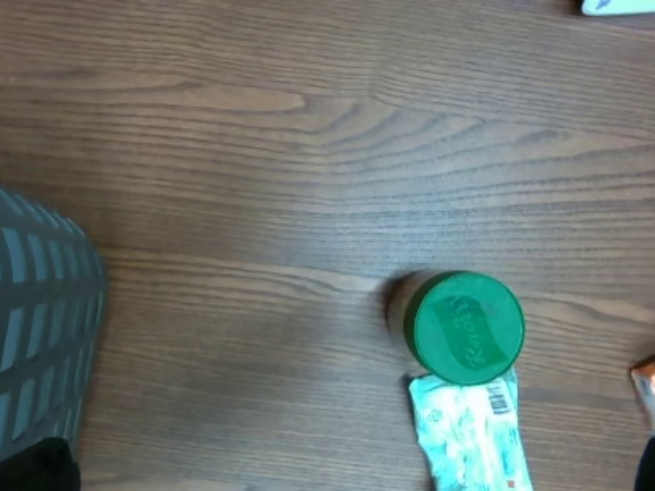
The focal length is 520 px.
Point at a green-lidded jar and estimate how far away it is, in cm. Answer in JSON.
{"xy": [458, 322], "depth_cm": 29.4}
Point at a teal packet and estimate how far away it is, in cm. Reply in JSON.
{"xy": [464, 414], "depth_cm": 35.7}
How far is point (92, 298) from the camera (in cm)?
31.3
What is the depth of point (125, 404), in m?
0.370
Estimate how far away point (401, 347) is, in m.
0.378
